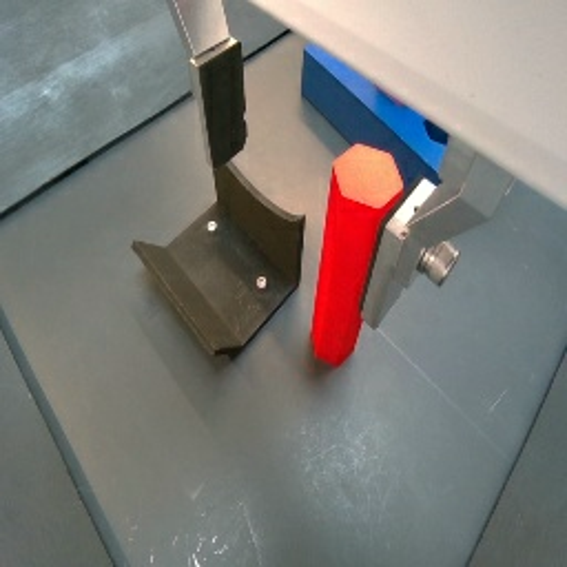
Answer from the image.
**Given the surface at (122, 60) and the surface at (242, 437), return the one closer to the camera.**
The surface at (242, 437)

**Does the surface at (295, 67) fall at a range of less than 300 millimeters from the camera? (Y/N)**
N

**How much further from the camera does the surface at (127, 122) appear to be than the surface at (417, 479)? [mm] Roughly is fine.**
168 millimeters

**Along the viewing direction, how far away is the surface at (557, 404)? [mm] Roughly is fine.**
279 millimeters

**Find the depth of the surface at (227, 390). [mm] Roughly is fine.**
297 millimeters

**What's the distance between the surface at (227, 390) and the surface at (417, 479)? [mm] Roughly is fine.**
162 millimeters

